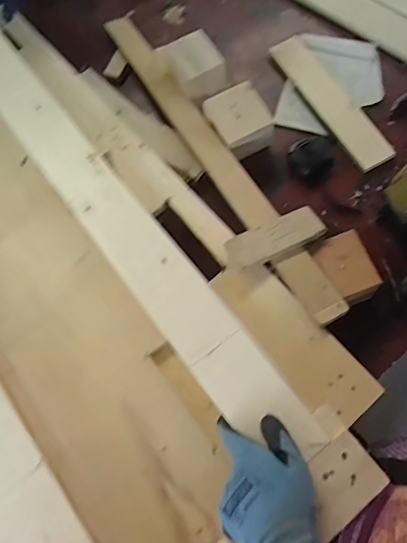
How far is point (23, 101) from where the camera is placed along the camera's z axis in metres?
0.64

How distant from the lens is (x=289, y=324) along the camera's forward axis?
59.3cm

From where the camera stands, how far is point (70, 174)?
0.58 meters

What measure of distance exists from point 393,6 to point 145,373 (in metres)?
0.84

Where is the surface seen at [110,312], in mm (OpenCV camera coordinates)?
(-123, 54, 619)

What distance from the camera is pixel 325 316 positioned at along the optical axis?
586 mm

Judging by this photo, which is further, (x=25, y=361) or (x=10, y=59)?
(x=10, y=59)

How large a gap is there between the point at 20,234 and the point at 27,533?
0.38 metres

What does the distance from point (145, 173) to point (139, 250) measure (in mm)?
206

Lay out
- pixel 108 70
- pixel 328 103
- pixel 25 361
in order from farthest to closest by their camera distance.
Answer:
pixel 108 70, pixel 328 103, pixel 25 361

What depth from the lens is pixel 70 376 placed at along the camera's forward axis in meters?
0.60

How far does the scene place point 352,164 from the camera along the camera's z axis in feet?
2.53

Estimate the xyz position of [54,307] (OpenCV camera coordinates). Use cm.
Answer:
(-19.9, 4.8, 63.1)

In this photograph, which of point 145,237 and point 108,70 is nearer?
point 145,237

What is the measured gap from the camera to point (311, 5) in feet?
3.00

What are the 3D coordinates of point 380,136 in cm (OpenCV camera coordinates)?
(31.0, -23.6, 76.4)

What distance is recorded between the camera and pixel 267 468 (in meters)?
0.42

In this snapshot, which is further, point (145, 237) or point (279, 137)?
point (279, 137)

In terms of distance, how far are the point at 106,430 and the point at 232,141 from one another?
47.4 centimetres

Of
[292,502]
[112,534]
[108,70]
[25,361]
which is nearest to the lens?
[292,502]

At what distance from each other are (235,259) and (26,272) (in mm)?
289

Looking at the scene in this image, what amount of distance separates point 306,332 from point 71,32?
0.81 meters

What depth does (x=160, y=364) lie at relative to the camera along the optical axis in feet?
1.92
